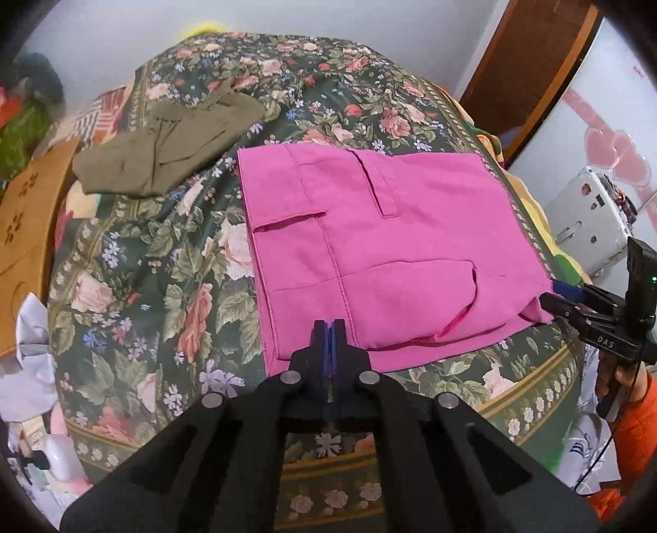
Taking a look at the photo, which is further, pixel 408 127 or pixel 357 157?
pixel 408 127

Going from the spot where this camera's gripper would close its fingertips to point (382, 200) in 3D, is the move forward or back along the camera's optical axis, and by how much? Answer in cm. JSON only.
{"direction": "forward", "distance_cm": 5.5}

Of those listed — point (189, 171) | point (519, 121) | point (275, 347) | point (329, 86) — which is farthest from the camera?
point (519, 121)

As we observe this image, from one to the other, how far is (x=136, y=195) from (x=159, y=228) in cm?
10.5

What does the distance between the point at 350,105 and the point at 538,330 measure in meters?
0.379

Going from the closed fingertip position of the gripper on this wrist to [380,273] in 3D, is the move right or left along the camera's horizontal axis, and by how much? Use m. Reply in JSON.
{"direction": "right", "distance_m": 0.028}

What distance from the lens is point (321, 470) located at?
0.313 ft

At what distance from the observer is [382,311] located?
12.6cm

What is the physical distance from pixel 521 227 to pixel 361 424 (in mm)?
375

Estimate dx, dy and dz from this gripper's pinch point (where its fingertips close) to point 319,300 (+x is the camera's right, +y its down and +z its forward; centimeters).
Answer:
(-0.5, -1.6, 0.2)

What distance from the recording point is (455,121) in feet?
1.356

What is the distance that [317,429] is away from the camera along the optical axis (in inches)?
2.47

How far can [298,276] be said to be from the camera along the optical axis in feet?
0.460

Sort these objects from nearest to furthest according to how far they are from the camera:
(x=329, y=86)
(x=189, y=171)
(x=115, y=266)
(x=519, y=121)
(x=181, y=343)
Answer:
(x=181, y=343), (x=115, y=266), (x=189, y=171), (x=329, y=86), (x=519, y=121)

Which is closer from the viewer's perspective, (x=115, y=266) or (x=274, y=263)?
(x=274, y=263)

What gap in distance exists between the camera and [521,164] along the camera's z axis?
1076mm

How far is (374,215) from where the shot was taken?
0.578 ft

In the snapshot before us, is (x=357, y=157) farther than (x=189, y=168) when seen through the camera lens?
No

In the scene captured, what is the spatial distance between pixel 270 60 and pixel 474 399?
660 mm

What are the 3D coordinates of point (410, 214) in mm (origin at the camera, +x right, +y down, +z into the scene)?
(64, -39, 189)

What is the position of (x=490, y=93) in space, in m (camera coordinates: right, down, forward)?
(1.370, -1.460, 1.458)

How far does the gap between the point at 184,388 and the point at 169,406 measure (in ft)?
0.080

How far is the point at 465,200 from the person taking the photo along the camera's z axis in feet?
0.838

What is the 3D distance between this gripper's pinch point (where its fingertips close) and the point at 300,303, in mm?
21

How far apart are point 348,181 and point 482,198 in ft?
0.628

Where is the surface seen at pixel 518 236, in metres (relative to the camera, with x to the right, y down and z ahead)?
(0.234, -0.034, 0.249)

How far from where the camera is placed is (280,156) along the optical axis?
0.188 meters
